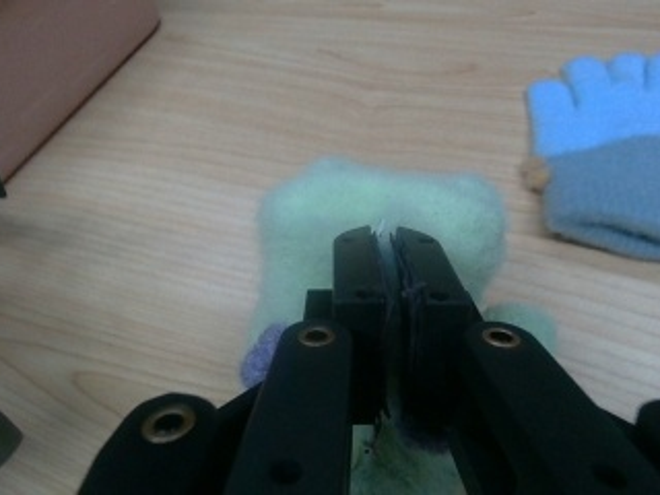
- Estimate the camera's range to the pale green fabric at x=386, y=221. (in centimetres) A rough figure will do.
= 10
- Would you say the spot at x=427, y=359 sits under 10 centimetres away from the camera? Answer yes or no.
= yes
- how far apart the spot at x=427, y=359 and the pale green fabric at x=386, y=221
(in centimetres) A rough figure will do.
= 3
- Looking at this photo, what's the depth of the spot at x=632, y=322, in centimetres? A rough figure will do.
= 16
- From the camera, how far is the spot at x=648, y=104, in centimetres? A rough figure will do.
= 20
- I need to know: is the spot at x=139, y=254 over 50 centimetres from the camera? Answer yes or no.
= no
